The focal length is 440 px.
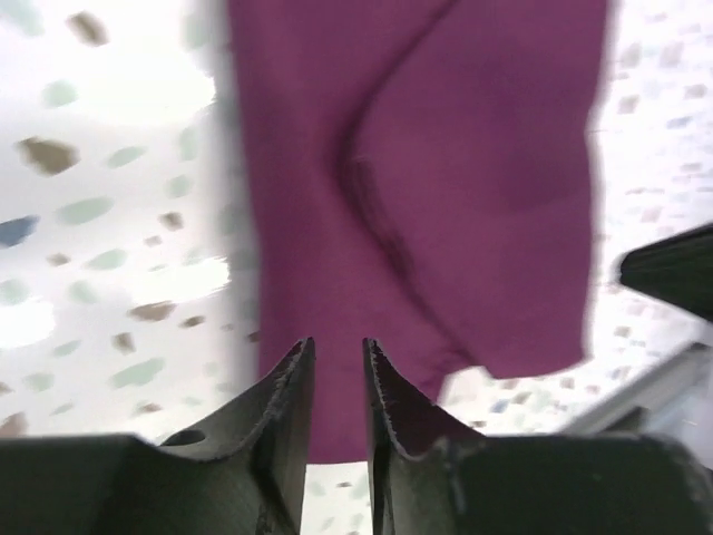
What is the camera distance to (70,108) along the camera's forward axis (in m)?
0.19

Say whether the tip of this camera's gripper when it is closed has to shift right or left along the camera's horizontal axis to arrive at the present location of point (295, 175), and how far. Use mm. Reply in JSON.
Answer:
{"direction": "left", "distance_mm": 25}

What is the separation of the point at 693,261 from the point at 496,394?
0.849ft

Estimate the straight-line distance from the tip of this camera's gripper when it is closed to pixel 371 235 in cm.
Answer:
9.3

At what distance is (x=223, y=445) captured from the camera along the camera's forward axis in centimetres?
6.7

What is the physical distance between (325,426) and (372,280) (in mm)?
88

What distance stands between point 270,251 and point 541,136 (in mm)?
206

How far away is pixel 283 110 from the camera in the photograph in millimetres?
212

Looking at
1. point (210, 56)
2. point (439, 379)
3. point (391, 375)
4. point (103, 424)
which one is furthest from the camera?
point (439, 379)

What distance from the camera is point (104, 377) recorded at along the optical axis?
229 millimetres

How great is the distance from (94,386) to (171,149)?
5.14 inches

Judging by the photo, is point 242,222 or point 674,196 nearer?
point 242,222

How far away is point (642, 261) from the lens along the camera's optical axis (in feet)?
0.70

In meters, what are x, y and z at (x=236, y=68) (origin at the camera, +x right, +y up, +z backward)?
(-0.062, 0.099, -0.211)

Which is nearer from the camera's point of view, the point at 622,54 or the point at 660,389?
the point at 622,54

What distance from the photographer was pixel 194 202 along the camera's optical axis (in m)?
0.23

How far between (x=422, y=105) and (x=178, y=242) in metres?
0.15

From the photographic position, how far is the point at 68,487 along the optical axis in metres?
0.03

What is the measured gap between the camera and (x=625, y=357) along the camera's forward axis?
55.7cm

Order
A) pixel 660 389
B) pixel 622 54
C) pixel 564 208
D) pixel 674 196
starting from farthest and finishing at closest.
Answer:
pixel 660 389 > pixel 674 196 > pixel 622 54 > pixel 564 208

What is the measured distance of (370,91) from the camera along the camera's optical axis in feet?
0.75

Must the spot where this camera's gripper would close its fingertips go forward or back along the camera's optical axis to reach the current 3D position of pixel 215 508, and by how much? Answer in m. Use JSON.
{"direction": "back", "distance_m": 0.100}

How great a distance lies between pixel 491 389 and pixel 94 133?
1.234 ft

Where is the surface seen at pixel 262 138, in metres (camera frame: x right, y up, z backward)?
(-0.050, 0.066, -0.215)

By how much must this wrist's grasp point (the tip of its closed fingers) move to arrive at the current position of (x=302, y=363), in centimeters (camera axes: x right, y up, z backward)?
(-0.8, -0.1, 3.0)

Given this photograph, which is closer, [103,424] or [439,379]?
[103,424]

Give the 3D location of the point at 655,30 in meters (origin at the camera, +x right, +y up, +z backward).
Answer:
(0.274, 0.226, -0.404)
